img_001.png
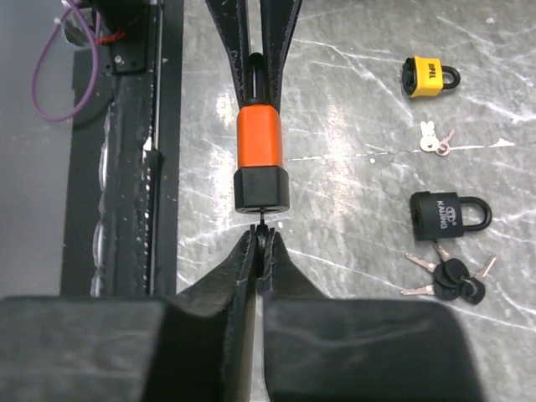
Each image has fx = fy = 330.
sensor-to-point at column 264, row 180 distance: 12.7 cm
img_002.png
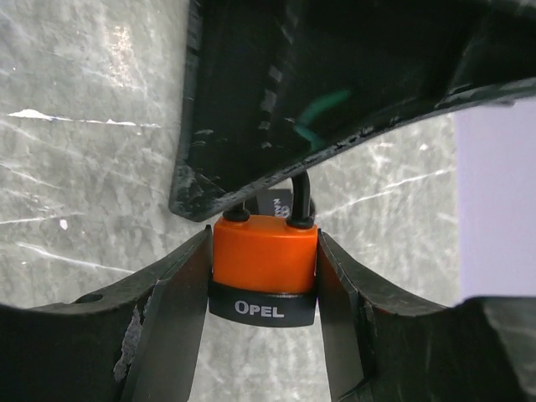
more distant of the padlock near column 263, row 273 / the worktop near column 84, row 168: the worktop
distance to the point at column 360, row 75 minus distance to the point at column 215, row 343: -25.0 cm
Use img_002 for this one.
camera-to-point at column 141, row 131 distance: 29.3 cm
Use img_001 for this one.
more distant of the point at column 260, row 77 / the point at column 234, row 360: the point at column 260, row 77
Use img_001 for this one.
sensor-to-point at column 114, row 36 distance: 48.3 cm
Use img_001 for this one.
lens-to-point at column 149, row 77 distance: 47.7 cm
